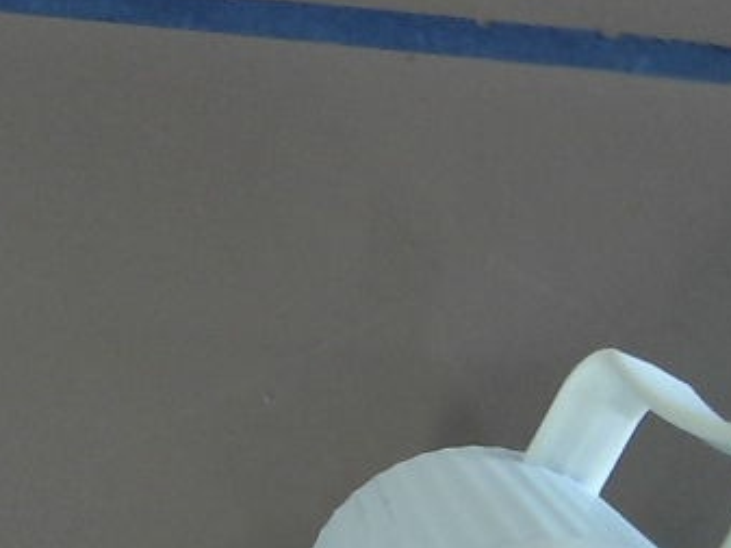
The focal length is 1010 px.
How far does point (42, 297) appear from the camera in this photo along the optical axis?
0.838ft

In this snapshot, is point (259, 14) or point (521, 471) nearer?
point (521, 471)

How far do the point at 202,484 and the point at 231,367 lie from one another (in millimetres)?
32

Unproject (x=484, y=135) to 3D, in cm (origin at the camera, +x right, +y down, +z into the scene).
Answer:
(3.0, -3.5, 26.5)

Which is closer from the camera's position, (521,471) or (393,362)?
(521,471)

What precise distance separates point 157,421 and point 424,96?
0.108 m

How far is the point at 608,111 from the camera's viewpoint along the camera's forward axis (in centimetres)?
26.7

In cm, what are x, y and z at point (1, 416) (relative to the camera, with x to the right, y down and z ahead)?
(-9.5, 3.7, 25.4)

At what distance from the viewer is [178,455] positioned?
10.16 inches

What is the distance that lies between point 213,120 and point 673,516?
6.22 inches

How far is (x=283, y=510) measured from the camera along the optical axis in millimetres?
260

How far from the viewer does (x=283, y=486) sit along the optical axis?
0.260 meters

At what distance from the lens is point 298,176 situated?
0.261 meters

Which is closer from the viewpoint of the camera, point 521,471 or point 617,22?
point 521,471

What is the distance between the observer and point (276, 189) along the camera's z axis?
0.260m

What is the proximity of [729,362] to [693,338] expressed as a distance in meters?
0.012

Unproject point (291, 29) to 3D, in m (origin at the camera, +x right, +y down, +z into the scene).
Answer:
(-0.019, -0.062, 0.261)

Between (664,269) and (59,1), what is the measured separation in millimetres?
169

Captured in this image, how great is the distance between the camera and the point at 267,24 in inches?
10.24

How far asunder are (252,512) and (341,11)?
0.429 feet

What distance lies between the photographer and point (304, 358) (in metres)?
0.261
